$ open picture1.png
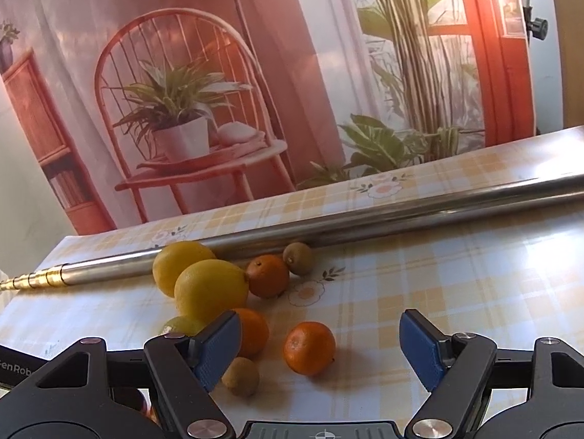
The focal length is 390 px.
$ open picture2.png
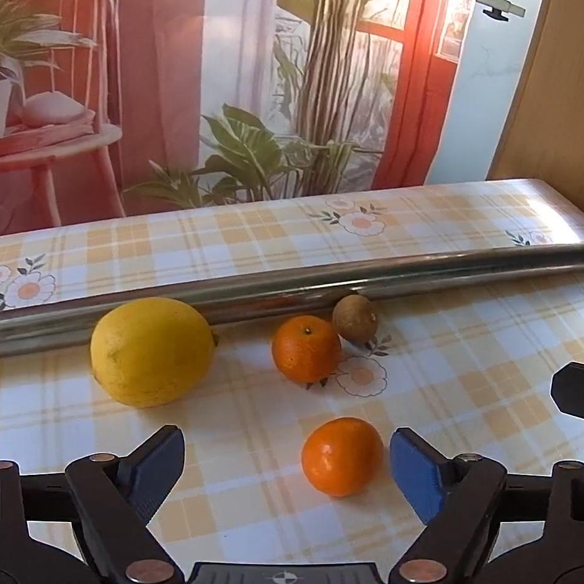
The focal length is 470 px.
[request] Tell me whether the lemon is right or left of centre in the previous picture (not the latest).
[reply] left
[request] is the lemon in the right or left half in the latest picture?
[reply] left
